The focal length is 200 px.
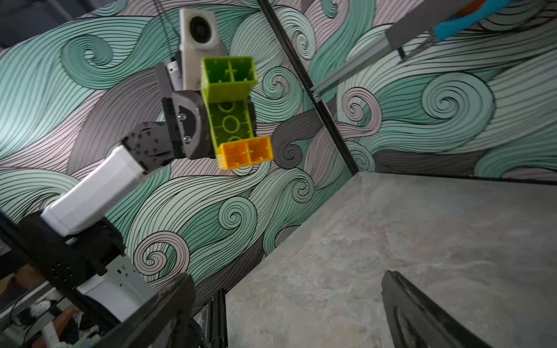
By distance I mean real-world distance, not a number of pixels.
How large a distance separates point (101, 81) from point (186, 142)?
692mm

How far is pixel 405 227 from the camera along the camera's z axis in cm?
46.5

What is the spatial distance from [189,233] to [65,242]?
1.270 ft

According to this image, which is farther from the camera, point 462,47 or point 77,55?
point 77,55

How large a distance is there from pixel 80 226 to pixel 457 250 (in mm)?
656

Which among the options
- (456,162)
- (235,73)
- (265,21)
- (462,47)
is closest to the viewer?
(235,73)

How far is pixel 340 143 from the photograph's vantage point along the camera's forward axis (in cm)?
86.3

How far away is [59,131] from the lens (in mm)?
601

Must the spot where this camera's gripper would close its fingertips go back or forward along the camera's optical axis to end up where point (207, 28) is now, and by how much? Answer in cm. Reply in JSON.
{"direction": "forward", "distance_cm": 12.3}

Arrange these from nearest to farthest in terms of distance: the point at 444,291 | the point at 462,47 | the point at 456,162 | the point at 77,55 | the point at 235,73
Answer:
the point at 235,73, the point at 444,291, the point at 462,47, the point at 456,162, the point at 77,55

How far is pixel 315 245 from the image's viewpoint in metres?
0.616

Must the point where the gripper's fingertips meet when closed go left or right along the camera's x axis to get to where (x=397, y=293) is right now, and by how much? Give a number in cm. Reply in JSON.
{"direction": "right", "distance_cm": 4.9}

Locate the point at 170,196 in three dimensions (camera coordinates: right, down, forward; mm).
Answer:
(-400, 82, 692)

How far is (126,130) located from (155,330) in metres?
0.769

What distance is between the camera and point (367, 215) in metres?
0.577

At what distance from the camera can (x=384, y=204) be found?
22.31 inches

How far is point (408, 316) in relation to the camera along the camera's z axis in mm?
79

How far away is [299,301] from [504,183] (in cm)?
50.4

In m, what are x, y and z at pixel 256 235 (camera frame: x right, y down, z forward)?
(-0.109, 0.238, 0.781)

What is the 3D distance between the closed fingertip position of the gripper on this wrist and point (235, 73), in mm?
115

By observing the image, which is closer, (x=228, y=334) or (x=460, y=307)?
(x=460, y=307)

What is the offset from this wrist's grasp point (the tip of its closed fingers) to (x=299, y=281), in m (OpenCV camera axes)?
(0.043, 0.228, 0.441)

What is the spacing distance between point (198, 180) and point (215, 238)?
0.697 feet

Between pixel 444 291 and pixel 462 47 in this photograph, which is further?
pixel 462 47

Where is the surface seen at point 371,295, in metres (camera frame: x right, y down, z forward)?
(0.174, 0.228, 0.389)

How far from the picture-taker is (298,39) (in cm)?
75.5

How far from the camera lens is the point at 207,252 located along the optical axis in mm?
731
